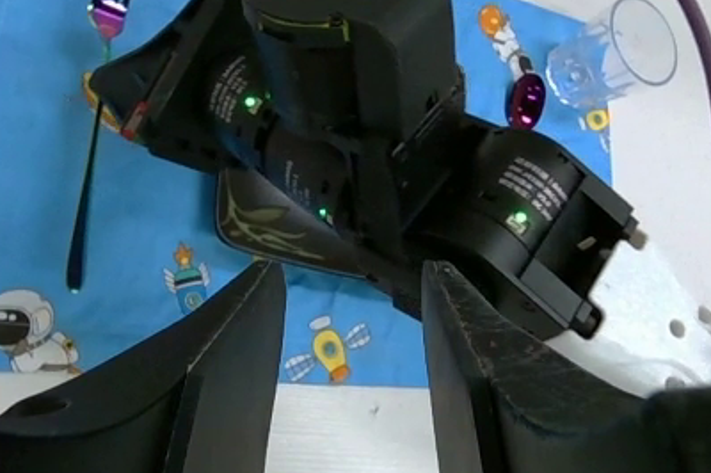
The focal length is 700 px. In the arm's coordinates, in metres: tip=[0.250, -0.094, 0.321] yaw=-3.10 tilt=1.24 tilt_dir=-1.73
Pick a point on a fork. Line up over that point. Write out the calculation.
Fork: at (109, 8)
Spot straight below the gripper: (106, 360)
Error right in the image ≈ -0.023 m
Error up in the image ≈ 0.222 m
Image right, in the arm's axes = (cos(yaw), sin(yaw)) = (cos(-3.10), sin(-3.10)) = (-0.999, -0.042)
Image up, in the arm's axes = (-sin(yaw), cos(yaw)) = (0.042, -0.999)
Move = error right * image right + error up * image up = -0.023 * (-0.999, -0.042) + 0.222 * (0.042, -0.999) = (0.032, -0.221) m
Target = tip + move = (0.250, -0.094) + (0.032, -0.221) = (0.282, -0.315) m
Length of the move = sqrt(0.032^2 + (-0.221)^2) = 0.223 m
Lined up already (within 0.02 m)? 0.223 >= 0.02, so no
